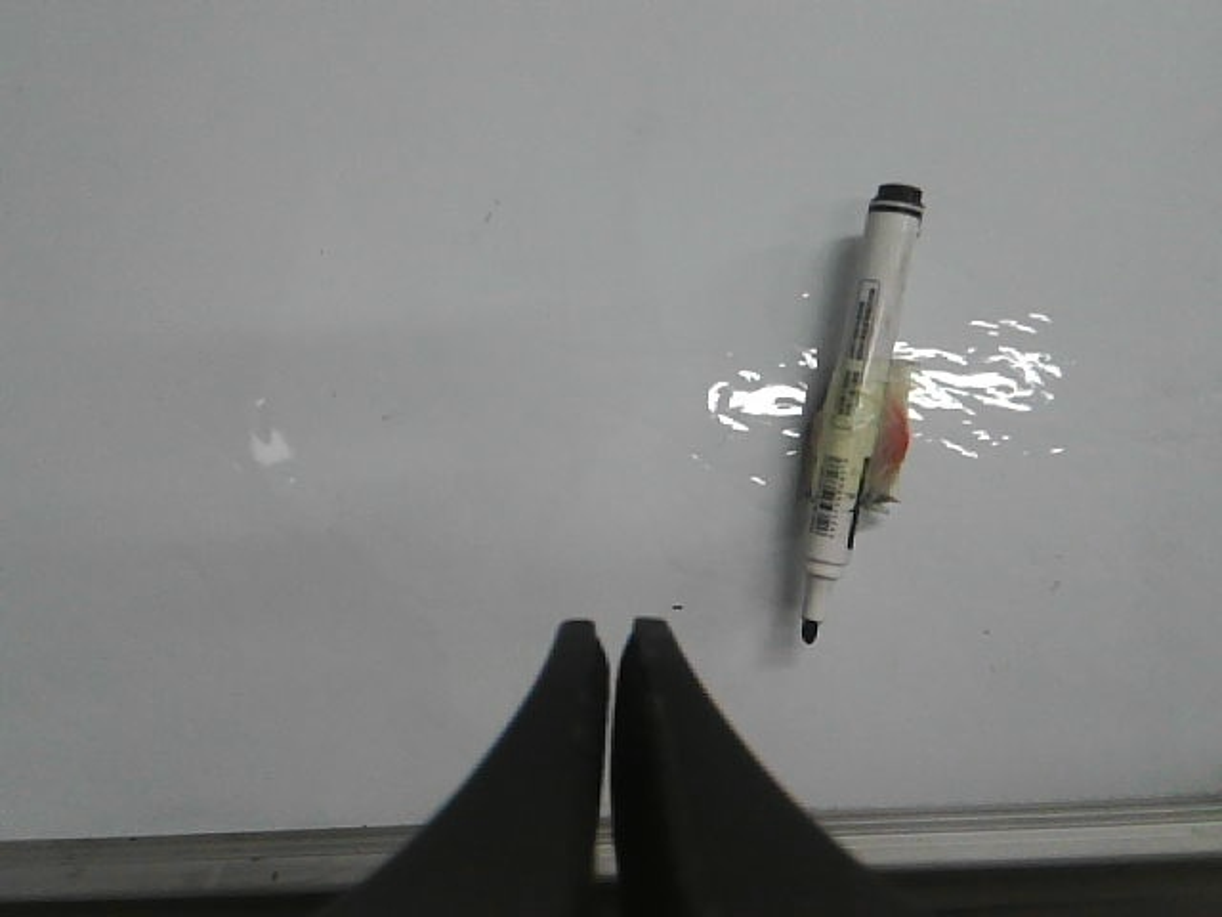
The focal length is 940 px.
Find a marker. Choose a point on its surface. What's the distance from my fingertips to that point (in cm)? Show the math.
Where the fingertips would meet: pixel (609, 688), depth ≈ 11.6 cm
Marker: pixel (850, 415), depth ≈ 27.2 cm
Forward = object depth − fingertip depth = 27.2 − 11.6 = 15.6 cm
Right of the fingertips ≈ 6.9 cm
Down from the fingertips ≈ -3.4 cm
Total distance = √(forward² + right² + down²) = √(15.6² + 6.9² + (-3.4)²) = 17.4 cm
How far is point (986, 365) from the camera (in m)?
0.293
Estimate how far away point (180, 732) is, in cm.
30.8
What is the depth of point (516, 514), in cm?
30.1
